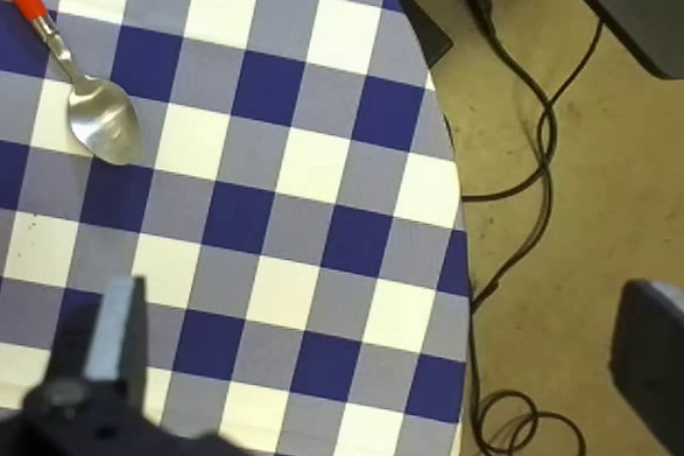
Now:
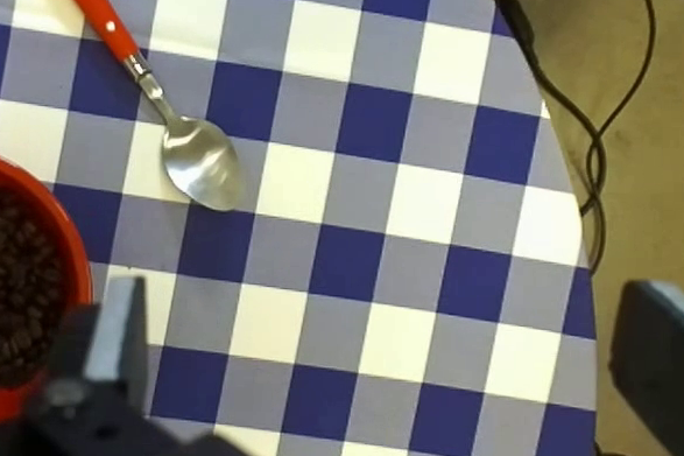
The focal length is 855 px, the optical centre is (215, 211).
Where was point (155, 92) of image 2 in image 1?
[63, 53]
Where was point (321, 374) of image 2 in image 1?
[211, 320]
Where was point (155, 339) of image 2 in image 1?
[58, 282]
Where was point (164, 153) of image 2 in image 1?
[69, 109]
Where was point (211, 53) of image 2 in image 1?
[116, 17]
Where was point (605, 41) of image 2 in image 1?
[563, 13]
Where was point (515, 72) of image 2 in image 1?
[403, 46]
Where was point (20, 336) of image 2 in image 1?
out of view
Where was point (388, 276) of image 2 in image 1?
[276, 232]
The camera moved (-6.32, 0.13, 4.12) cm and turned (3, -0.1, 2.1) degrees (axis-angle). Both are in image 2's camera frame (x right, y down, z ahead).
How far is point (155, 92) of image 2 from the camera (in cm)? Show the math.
Match in image 1: (63, 53)
Lens distortion: small
Corrected for the turn = (63, 53) rotated by (-3, 0.1, -2.1) degrees = (61, 105)
Disparity in x = 61 - 155 = -94 px
Pixels from centre = 61 - 215 = -154 px
Depth = (focal length * move right - pixels from centre * move ahead) / disparity = (855 * (-6.32) - (-154) * 4.12) / (-94) = (-5403.6 - (-634.48)) / (-94) = -4769.12 / (-94) = 50.7 cm
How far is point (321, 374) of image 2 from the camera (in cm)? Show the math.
Match in image 1: (211, 320)
Lens distortion: small
Corrected for the turn = (211, 320) rotated by (-3, 0.1, -2.1) degrees = (217, 366)
Disparity in x = 217 - 321 = -104 px
Pixels from centre = 217 - 215 = 2 px
Depth = (focal length * move right - pixels from centre * move ahead) / disparity = (855 * (-6.32) - 2 * 4.12) / (-104) = (-5403.6 - 8.24) / (-104) = -5411.84 / (-104) = 52.0 cm
